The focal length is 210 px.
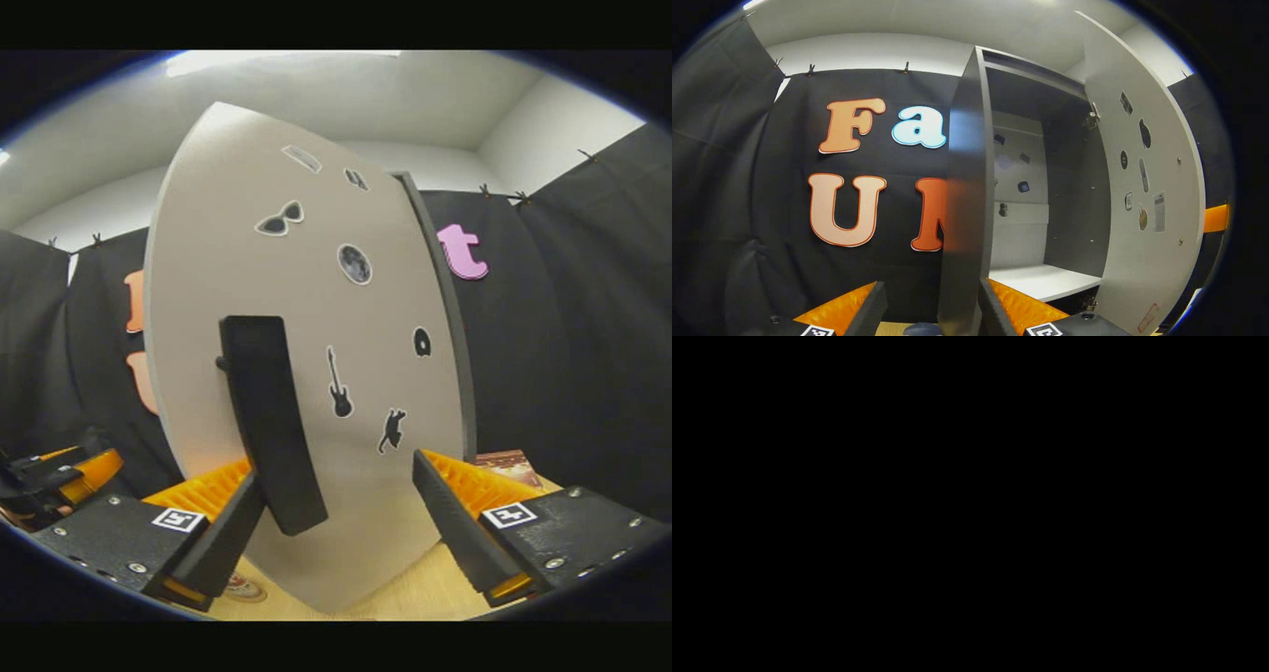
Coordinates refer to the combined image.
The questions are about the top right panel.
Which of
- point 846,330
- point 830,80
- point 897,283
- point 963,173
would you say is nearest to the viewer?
point 846,330

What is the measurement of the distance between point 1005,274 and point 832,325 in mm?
520

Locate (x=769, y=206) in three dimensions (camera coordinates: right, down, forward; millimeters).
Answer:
(-767, 142, 476)

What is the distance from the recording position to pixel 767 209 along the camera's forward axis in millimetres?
465

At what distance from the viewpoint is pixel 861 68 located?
83.3 centimetres

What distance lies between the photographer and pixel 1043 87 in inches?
19.80

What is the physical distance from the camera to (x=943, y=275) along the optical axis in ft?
1.551

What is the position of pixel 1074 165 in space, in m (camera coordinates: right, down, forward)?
(0.328, -0.015, 0.569)

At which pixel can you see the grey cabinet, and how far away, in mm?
(968, 214), 367 mm

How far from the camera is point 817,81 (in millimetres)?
705

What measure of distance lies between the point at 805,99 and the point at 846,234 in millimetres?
741

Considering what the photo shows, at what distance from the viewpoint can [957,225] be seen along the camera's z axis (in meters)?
0.422

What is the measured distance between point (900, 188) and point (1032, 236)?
48.8 cm

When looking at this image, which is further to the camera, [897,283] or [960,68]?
[960,68]

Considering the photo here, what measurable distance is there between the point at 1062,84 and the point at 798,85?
3.715 ft

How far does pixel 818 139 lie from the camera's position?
0.633m

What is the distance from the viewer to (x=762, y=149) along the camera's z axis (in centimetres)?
51.2

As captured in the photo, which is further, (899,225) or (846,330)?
(899,225)
